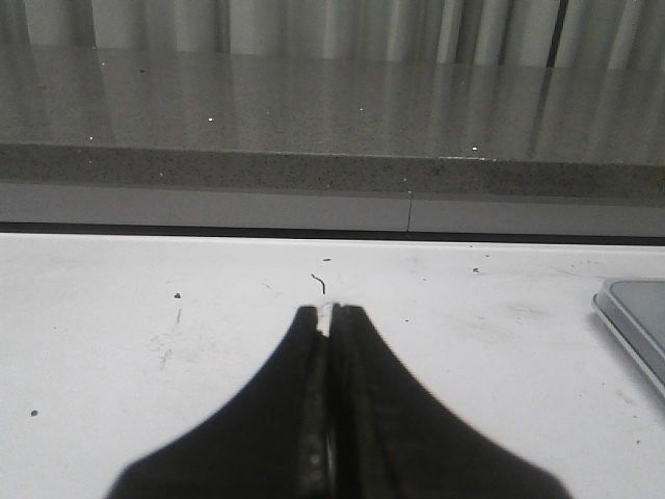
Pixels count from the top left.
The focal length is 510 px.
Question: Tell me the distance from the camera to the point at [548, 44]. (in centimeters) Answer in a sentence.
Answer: The estimated depth of the point at [548, 44] from the camera is 107.1 centimetres.

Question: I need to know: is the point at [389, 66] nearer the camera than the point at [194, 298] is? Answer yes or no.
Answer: No

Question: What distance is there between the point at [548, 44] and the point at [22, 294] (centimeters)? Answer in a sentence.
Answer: The distance of the point at [548, 44] from the point at [22, 294] is about 105.0 centimetres.

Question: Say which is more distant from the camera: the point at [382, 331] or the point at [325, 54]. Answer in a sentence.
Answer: Of the pair the point at [382, 331] and the point at [325, 54], the one farther out is the point at [325, 54].

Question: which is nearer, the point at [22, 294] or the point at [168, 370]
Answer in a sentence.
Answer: Of the point at [22, 294] and the point at [168, 370], the shallower in depth is the point at [168, 370].

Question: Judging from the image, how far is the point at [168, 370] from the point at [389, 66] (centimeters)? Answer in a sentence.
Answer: Between the point at [168, 370] and the point at [389, 66], the distance is 80.9 centimetres.

